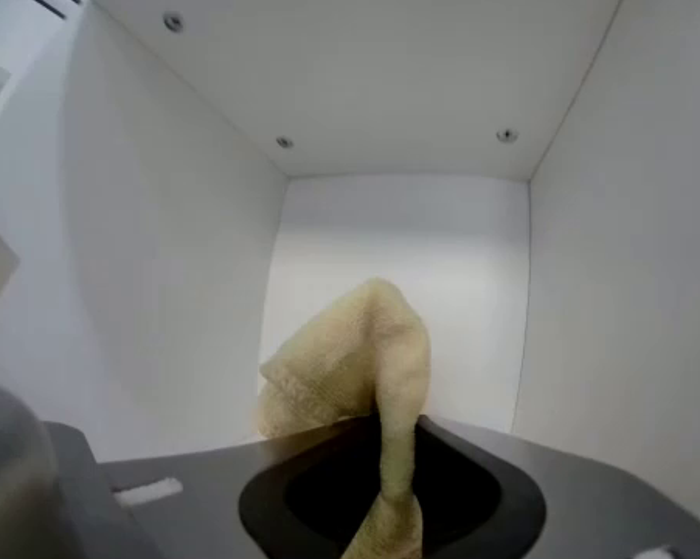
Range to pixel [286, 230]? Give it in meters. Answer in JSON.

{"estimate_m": 0.260}

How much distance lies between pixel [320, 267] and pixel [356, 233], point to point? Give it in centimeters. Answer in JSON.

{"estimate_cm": 4.8}

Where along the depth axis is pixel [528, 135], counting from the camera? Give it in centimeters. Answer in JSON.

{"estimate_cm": 12.3}

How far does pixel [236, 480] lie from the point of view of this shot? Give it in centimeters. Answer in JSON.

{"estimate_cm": 4.9}

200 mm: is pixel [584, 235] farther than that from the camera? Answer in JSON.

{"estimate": false}

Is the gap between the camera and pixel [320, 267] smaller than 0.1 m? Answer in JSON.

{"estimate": false}

